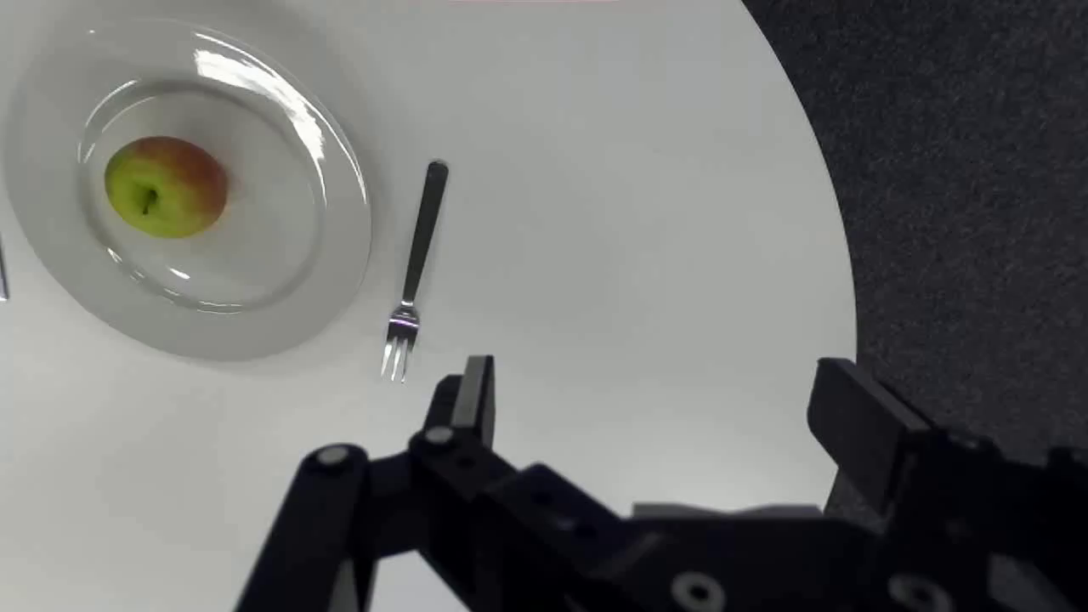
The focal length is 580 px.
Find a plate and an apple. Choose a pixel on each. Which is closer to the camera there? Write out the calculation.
Plate: at (348, 229), depth ≈ 44.4 cm
Apple: at (166, 187), depth ≈ 37.3 cm
Compare the depths: 37.3 < 44.4
Closer to the camera: apple
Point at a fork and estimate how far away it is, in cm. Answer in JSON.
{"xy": [414, 273], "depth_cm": 47.4}
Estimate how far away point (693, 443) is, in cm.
56.4
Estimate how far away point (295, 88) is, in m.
0.405
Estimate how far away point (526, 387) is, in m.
0.530
